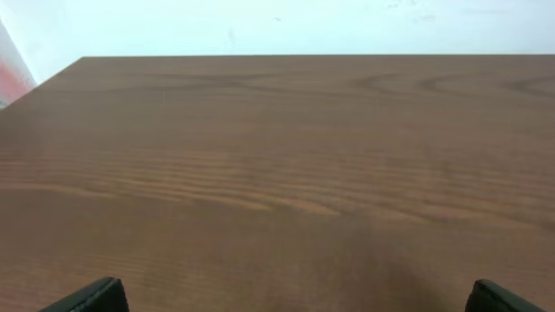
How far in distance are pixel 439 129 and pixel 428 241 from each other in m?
0.17

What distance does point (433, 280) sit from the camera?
258 millimetres

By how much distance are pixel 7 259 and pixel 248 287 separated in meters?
0.22

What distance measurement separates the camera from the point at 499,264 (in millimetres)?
262

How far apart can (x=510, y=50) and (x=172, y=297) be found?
0.58m

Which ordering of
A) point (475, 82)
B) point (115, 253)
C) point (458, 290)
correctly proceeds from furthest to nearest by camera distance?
point (475, 82)
point (115, 253)
point (458, 290)

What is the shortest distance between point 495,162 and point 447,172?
51 mm

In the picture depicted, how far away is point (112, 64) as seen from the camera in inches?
26.55

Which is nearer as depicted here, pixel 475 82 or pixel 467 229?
pixel 467 229

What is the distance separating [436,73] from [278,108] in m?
0.23

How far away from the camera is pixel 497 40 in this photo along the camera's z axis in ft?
1.81

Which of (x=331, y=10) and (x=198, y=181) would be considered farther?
(x=331, y=10)

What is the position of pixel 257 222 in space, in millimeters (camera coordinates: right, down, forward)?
(-17, 58, 324)

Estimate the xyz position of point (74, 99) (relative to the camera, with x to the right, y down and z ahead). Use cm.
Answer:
(-30.6, -8.5, 57.0)

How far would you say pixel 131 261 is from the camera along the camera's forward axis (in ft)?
1.00

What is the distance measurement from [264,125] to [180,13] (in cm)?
31.9

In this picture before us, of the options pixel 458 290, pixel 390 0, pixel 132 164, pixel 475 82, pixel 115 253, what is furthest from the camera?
pixel 390 0

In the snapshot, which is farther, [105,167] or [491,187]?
[105,167]

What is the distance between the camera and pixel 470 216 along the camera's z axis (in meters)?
0.30

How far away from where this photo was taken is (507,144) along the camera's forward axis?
1.222 ft

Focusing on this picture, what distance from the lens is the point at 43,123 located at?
1.703 feet

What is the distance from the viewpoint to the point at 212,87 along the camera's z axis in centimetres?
55.3

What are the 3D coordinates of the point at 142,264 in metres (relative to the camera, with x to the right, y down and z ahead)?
(-0.109, 0.088, 0.301)
